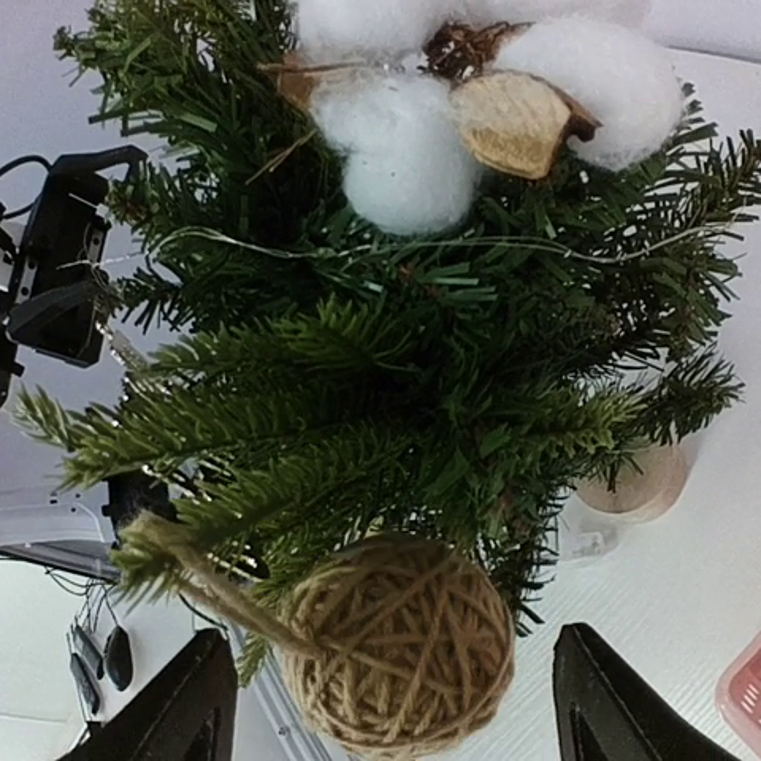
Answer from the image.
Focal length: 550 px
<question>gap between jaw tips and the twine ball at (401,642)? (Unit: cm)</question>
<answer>0.4</answer>
